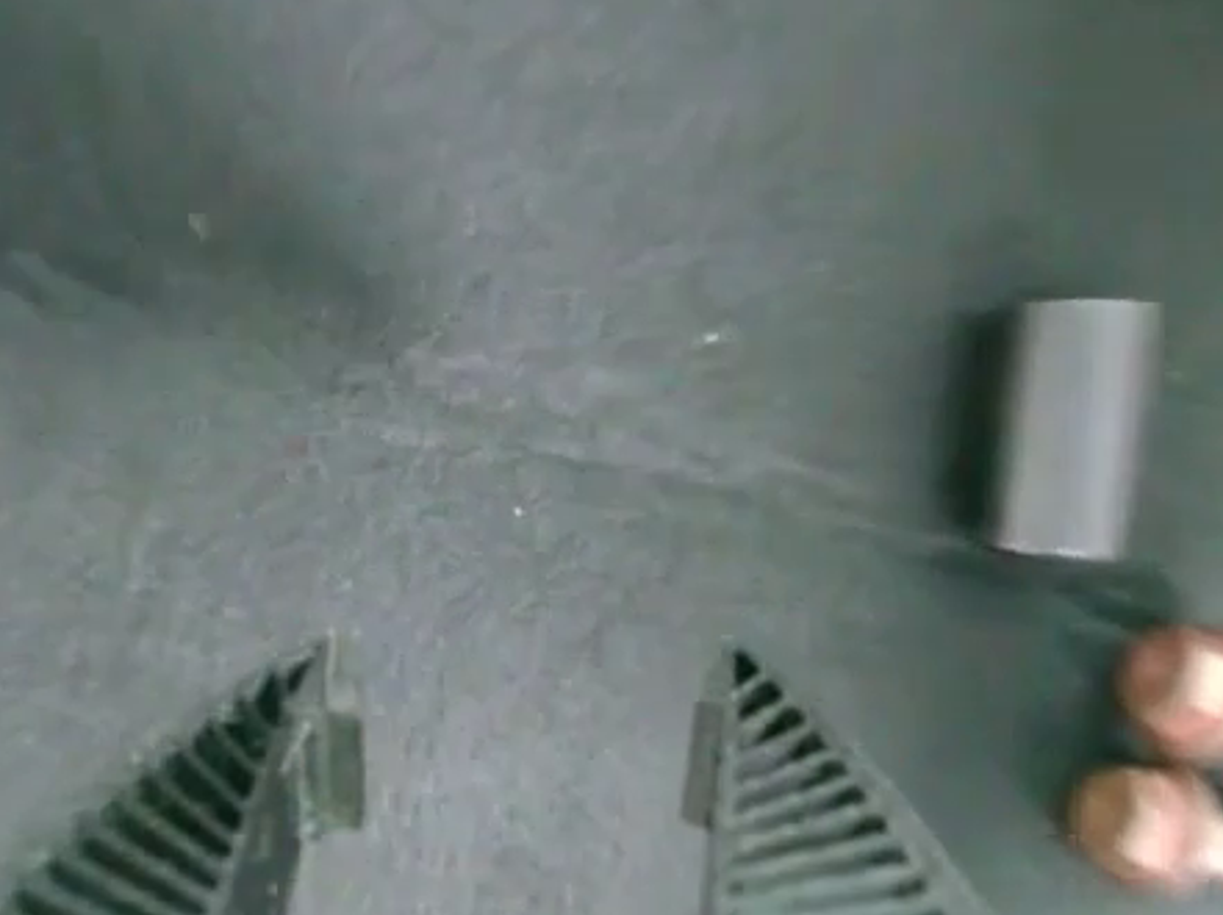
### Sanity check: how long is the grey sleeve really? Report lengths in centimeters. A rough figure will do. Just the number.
3

